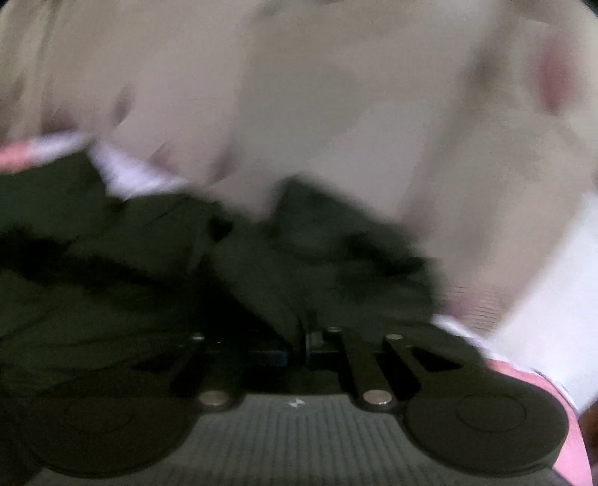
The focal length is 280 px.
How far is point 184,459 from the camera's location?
3.6 centimetres

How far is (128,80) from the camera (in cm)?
34.0

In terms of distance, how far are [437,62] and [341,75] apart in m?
0.115

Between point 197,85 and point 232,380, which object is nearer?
point 232,380

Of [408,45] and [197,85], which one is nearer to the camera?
[408,45]

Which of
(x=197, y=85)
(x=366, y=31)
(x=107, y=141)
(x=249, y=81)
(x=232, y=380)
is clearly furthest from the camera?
(x=107, y=141)

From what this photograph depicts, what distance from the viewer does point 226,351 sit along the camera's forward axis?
7.9cm

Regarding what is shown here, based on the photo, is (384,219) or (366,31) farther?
(384,219)

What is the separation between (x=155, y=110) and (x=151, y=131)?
0.035 meters

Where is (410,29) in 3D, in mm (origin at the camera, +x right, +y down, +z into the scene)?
(121, -242, 216)

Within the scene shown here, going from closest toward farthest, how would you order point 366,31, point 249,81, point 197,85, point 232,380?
1. point 232,380
2. point 366,31
3. point 249,81
4. point 197,85

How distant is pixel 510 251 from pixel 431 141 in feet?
0.588

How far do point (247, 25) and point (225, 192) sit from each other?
0.236 meters

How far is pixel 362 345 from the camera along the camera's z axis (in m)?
0.085

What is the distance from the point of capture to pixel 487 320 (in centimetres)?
35.4

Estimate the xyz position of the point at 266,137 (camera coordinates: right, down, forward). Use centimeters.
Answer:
(-3.9, -13.4, 31.0)

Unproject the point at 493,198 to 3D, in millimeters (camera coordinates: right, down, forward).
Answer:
(222, -61, 259)

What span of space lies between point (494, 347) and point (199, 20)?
0.666 meters

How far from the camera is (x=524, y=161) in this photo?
224mm

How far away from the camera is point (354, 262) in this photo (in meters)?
0.298

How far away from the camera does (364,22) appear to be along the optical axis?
0.215 meters

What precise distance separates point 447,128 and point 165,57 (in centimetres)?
40.5

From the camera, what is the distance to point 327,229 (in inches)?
11.77
